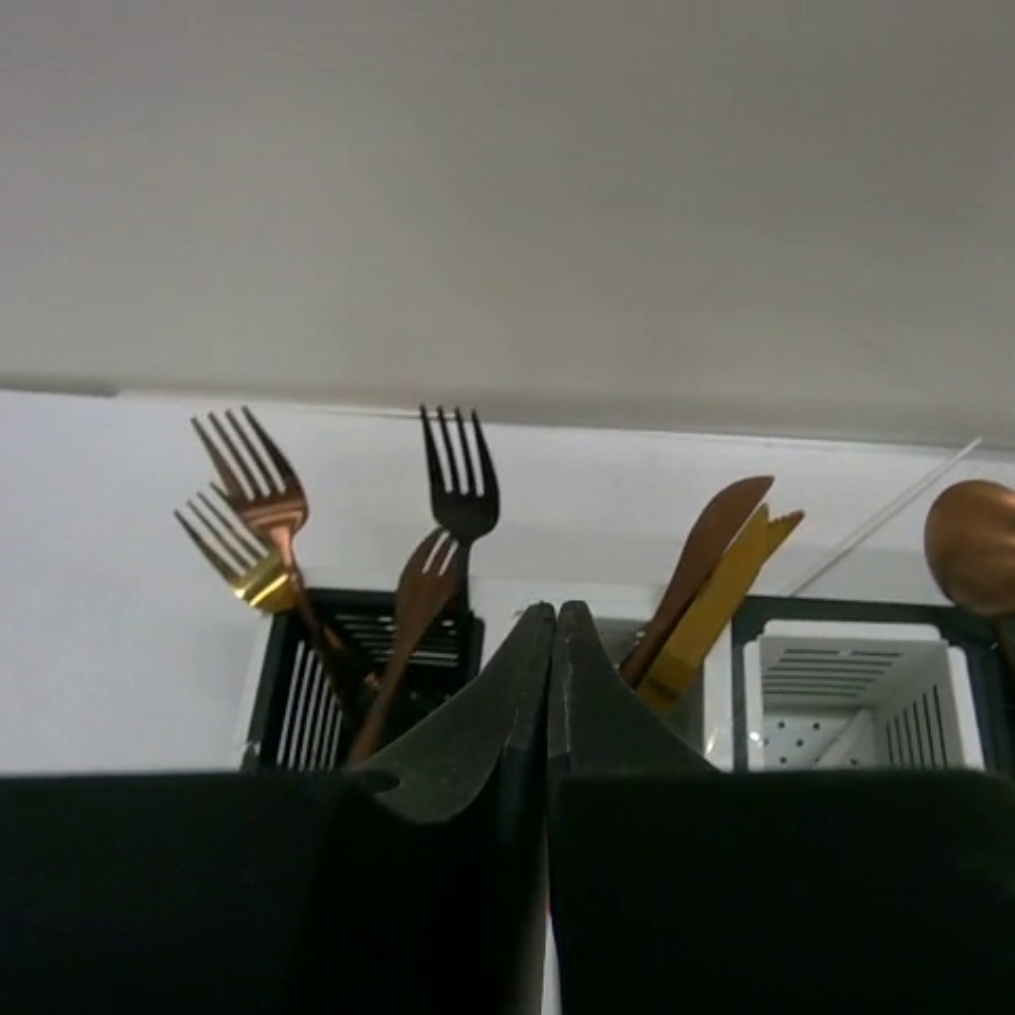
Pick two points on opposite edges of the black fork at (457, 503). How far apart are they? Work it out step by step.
Actual size ≈ 2.4 cm
Endpoints: (431, 506), (497, 499)
Size in the image = √((497 − 431)² + (506 − 499)²) = 66 px
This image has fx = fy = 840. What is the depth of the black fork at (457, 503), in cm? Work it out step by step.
Depth = focal length × actual size / size in the image = 840 × 2.4 / 66 = 30.5 cm
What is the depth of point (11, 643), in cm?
46.5
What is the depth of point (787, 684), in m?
0.386
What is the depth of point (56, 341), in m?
0.496
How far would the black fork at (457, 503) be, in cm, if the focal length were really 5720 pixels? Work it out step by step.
Depth = focal length × actual size / size in the image = 5720 × 2.4 / 66 = 208.0 cm
